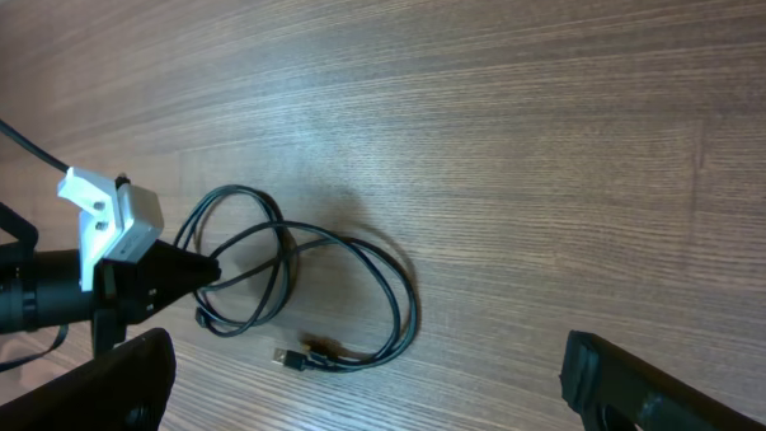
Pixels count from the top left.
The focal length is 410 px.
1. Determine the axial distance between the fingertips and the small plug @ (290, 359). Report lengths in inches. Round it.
9
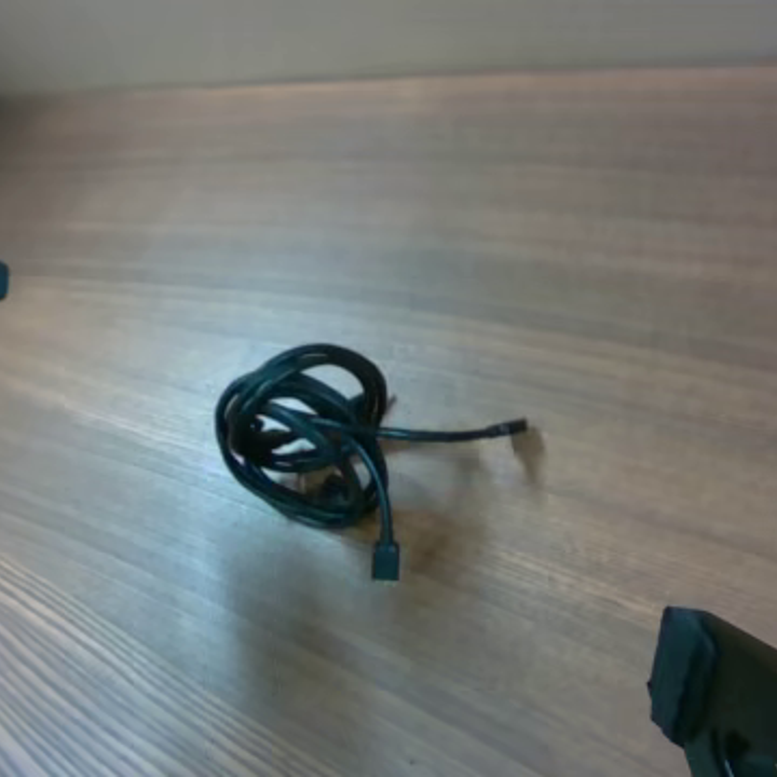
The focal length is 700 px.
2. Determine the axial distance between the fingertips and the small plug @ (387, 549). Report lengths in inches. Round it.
9
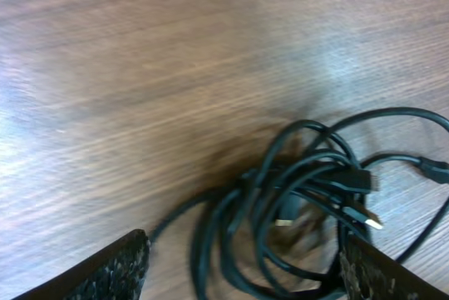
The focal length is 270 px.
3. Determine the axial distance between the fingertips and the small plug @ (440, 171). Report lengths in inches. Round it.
5
